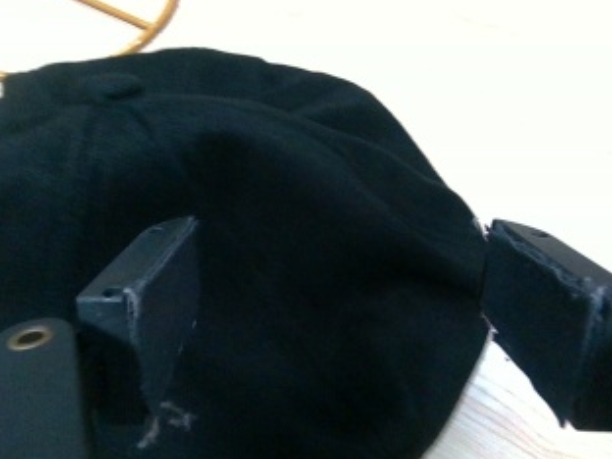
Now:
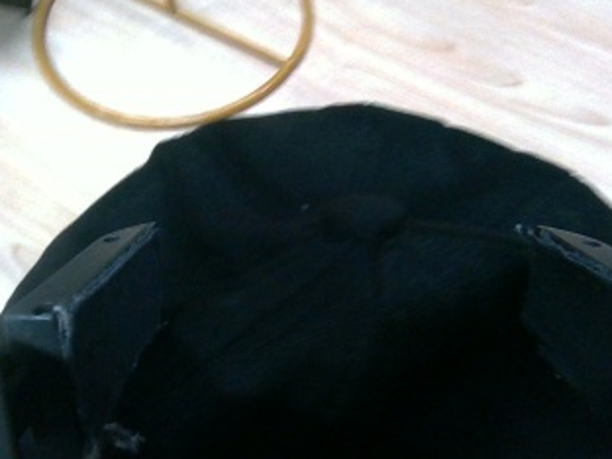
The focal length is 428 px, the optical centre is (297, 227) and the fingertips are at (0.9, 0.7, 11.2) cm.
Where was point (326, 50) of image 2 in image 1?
[190, 15]
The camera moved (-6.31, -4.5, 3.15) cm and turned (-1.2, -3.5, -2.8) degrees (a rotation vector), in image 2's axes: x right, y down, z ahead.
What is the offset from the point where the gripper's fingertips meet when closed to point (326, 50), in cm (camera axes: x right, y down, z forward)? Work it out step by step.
Same point in image 1: (190, 15)
Lens distortion: small
Corrected for the turn = (190, 15) rotated by (1.2, 3.5, 2.8) degrees = (227, 2)
Parallax in x = 227 - 326 = -99 px
Pixels from centre = 227 - 297 = -70 px
Depth = (focal length * move right - pixels from centre * move ahead) / parallax = (428 * (-6.31) - (-70) * 3.15) / (-99) = (-2700.68 - (-220.5)) / (-99) = -2480.18 / (-99) = 25.1 cm
Right of the camera = (x - centre x) * depth / focal length = (326 - 297) * 25.1 / 428 = 1.7 cm
Down from the camera = (y - centre y) * depth / focal length = (50 - 227) * 25.1 / 428 = -10.4 cm
From the fingertips = (right, down, depth) - fingertips = (1.7, -10.4, 25.1) - (0.9, 0.7, 11.2) = (0.8, -11.1, 13.9) cm
Between the fingers? no
